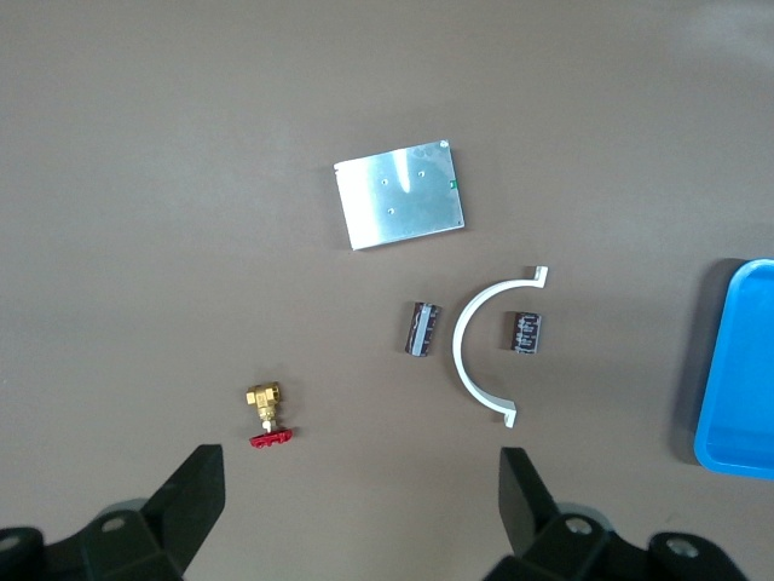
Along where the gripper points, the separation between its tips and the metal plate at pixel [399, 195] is 38 cm.
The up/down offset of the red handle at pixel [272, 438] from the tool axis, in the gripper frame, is 15 cm down.
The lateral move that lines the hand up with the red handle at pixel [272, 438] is 14 cm to the left.
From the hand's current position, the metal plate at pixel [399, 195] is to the right.
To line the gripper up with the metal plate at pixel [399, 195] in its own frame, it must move 14 cm up.
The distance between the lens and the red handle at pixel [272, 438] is 58 cm.
